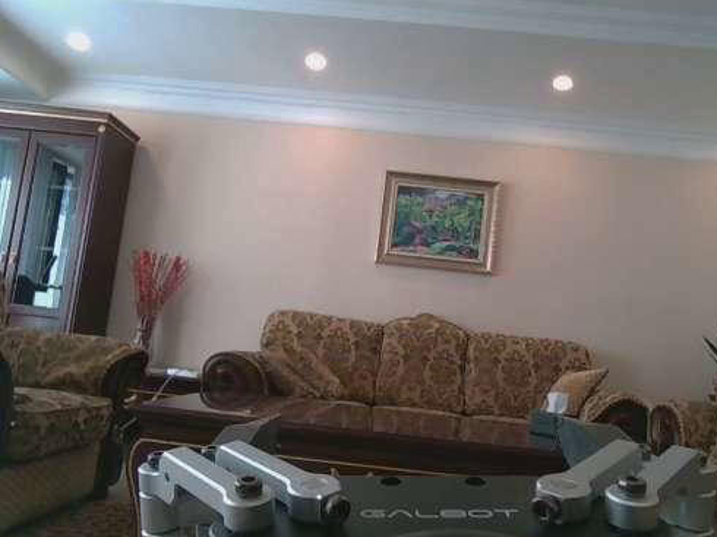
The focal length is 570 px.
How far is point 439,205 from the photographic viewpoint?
3911 mm

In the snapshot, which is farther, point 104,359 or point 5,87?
point 5,87

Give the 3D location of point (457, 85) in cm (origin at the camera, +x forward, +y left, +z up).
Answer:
(375.4, -64.5, 119.0)

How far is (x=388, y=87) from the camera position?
3.901 metres

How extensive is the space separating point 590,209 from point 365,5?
1975mm

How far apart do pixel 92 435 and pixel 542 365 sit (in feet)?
7.948

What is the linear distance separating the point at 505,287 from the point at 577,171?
37.35 inches

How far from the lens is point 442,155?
13.051ft

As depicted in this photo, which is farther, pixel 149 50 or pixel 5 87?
pixel 5 87

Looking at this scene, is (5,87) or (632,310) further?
(5,87)

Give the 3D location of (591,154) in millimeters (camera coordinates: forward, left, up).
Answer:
(3894, -1608, 787)

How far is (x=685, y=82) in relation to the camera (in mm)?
3319

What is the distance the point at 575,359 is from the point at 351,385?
1364 mm

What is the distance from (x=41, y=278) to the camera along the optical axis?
12.256 feet

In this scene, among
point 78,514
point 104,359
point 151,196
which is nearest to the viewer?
point 78,514

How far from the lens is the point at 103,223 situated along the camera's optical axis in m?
3.818

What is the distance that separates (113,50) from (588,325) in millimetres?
3616

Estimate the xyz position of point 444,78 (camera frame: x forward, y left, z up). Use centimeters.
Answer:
(368.9, -54.9, 121.4)

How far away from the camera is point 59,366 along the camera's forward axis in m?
2.385

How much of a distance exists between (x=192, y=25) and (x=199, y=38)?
0.141 metres

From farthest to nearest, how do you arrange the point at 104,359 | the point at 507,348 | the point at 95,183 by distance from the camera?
the point at 95,183, the point at 507,348, the point at 104,359

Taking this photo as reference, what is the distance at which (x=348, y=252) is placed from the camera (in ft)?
12.863

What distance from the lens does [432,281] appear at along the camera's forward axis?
3.841 m
